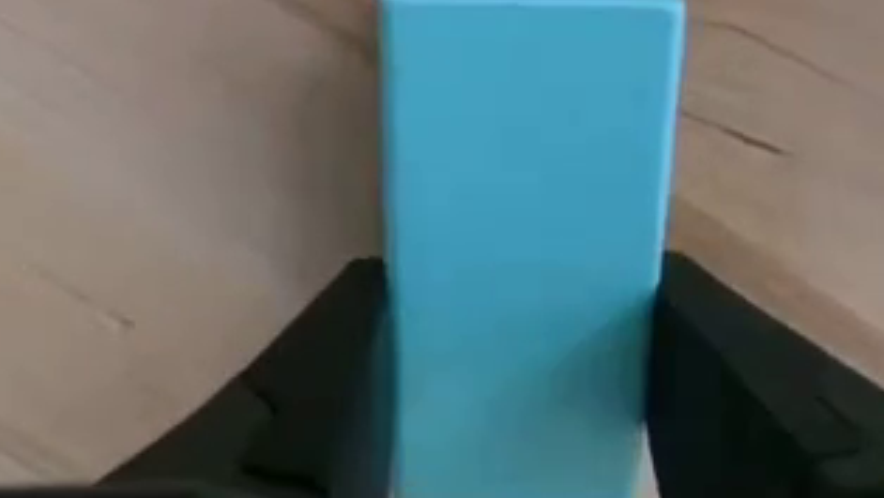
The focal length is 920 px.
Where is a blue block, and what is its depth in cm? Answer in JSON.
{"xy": [527, 57], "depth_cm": 8.8}
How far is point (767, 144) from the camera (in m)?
0.101
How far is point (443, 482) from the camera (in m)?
0.103
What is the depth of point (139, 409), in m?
0.126
